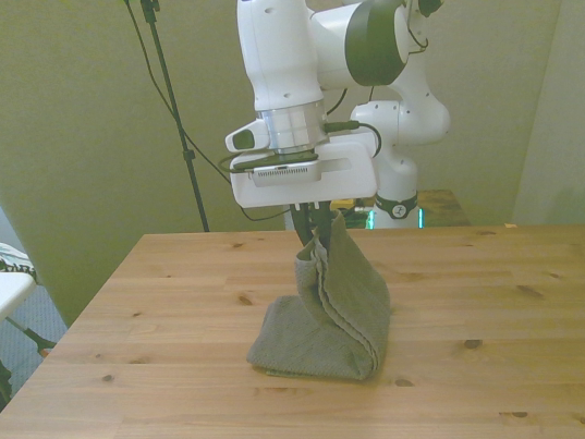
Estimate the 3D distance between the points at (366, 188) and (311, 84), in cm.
14.2
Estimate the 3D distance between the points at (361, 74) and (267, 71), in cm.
11.8
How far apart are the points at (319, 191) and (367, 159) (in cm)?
7.6
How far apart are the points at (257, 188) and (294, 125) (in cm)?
11.2
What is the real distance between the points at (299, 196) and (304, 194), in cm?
0.9
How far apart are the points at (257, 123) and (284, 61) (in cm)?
7.9
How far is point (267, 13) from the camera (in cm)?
46.0
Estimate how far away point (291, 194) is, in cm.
57.6
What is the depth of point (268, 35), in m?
0.467
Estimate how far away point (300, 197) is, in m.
0.576
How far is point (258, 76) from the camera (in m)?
0.493
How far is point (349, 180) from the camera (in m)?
0.549
